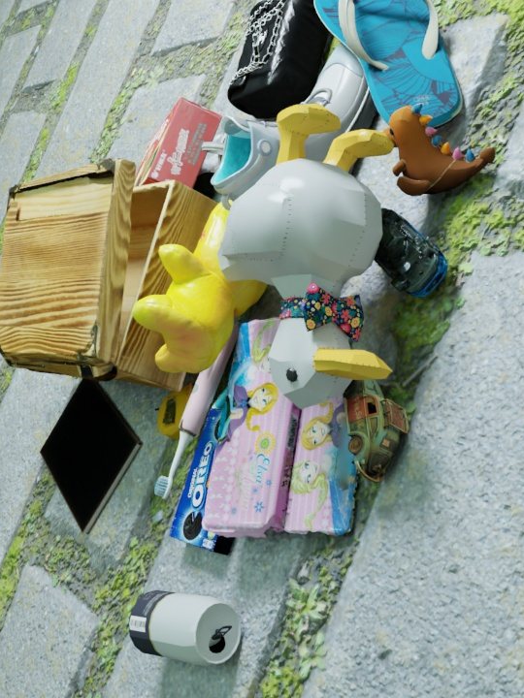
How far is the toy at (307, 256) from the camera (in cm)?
83.1
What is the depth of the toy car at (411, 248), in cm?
85.9
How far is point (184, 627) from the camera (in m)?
0.853
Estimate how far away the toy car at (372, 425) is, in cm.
80.8
